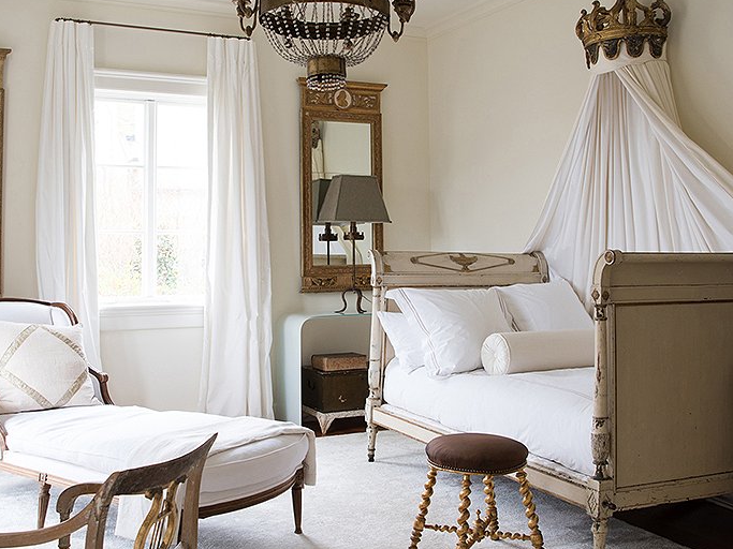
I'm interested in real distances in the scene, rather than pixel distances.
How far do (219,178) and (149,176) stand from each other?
0.47 meters

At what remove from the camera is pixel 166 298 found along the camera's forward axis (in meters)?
5.54

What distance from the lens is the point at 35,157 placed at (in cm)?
508

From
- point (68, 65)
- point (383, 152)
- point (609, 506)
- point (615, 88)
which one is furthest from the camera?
point (383, 152)

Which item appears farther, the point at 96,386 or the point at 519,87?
the point at 519,87

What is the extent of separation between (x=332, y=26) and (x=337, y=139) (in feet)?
10.2

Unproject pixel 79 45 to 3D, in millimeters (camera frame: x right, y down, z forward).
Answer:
(-1763, -1409, 5125)

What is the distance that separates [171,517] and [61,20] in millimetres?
4082

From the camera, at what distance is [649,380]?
312cm

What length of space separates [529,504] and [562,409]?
15.9 inches

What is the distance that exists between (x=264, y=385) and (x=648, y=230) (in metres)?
2.66

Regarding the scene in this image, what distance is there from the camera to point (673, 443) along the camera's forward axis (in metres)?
3.18

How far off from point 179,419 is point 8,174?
2.29 meters

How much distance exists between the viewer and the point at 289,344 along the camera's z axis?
5609mm

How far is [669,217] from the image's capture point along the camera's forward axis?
4.04 meters

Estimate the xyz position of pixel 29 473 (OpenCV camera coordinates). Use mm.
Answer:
(-1425, 842, 3515)

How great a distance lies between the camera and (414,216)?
627 centimetres

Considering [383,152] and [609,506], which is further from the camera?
[383,152]

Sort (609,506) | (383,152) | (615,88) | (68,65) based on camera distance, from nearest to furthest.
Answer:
1. (609,506)
2. (615,88)
3. (68,65)
4. (383,152)

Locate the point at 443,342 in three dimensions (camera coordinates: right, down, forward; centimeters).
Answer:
(38, 34, 420)

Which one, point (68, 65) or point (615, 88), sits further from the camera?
point (68, 65)

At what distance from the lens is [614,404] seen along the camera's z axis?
3.05 m

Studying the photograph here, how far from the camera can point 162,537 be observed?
1.88 meters
